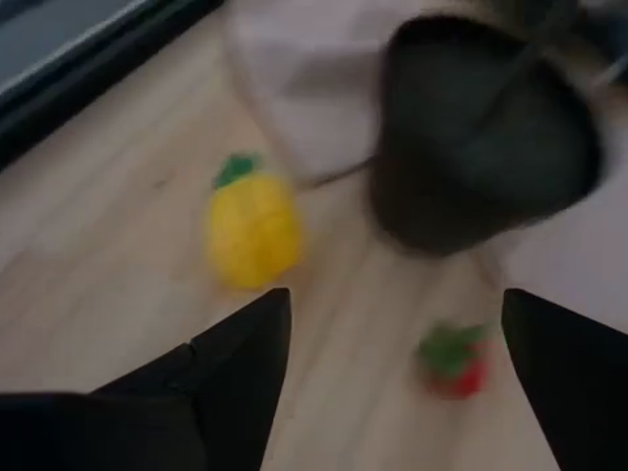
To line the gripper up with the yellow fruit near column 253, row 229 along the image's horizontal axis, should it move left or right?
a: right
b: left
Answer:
b
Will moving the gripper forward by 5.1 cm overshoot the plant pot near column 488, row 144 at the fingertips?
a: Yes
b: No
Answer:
b
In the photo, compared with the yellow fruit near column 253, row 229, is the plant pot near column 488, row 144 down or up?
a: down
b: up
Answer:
b
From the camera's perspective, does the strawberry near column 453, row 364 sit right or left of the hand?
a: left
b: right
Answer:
b
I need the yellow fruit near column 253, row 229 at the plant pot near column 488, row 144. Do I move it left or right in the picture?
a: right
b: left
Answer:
a
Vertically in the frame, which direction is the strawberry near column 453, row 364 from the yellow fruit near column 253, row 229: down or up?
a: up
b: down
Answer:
b
